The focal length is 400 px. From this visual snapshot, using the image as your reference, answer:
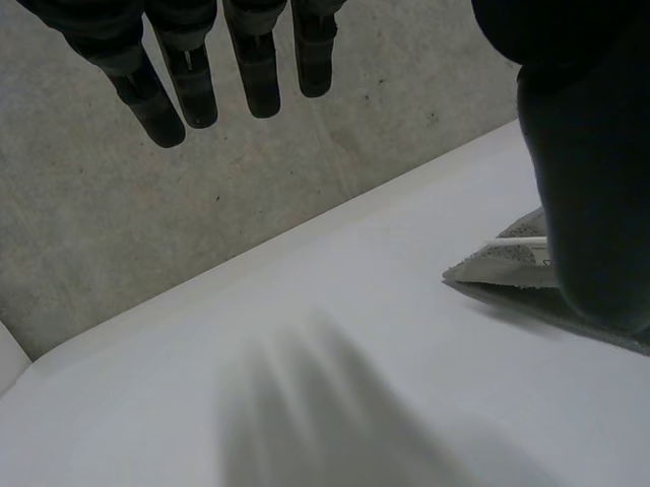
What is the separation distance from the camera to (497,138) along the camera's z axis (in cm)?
69.7

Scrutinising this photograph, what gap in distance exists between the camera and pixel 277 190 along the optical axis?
2.219 feet

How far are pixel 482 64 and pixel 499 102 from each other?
81 mm

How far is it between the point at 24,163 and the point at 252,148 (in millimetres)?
323

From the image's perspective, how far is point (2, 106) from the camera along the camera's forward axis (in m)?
0.541

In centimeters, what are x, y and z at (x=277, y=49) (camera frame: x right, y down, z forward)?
(-7.8, -31.9, 63.9)

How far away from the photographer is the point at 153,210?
62.1 cm

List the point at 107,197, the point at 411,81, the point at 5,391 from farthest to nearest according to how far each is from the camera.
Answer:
the point at 411,81
the point at 107,197
the point at 5,391

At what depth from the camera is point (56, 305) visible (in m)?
0.600

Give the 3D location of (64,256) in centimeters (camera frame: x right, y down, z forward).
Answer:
(-39.2, 1.4, 59.3)

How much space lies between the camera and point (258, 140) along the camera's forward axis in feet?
2.144

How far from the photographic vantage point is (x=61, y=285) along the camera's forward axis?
0.598 metres

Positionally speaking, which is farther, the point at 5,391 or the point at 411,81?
the point at 411,81

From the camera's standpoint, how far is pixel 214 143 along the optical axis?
63.3 centimetres

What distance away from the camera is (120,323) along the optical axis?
1.908 feet

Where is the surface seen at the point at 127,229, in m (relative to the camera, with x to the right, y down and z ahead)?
(-0.307, -0.026, 0.614)

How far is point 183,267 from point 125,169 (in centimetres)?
17.3

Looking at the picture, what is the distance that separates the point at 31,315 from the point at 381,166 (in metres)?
0.611

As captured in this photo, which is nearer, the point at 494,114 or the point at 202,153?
the point at 202,153

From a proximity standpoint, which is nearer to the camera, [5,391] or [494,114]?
[5,391]

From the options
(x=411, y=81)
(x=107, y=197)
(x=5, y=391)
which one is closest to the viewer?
(x=5, y=391)

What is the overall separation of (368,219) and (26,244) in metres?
0.495

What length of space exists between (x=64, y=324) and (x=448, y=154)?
703 mm
